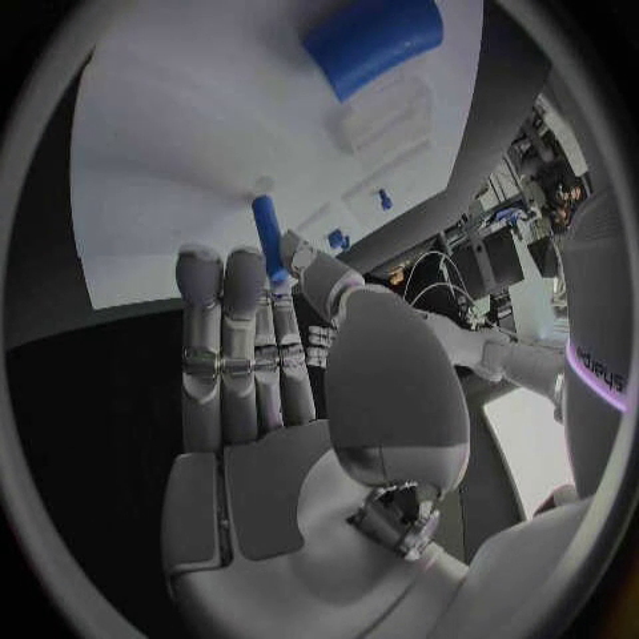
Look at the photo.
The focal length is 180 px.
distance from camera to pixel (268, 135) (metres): 0.087
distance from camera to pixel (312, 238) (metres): 0.249
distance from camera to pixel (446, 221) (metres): 0.472
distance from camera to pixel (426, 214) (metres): 0.354
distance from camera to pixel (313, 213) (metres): 0.195
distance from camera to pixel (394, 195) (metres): 0.214
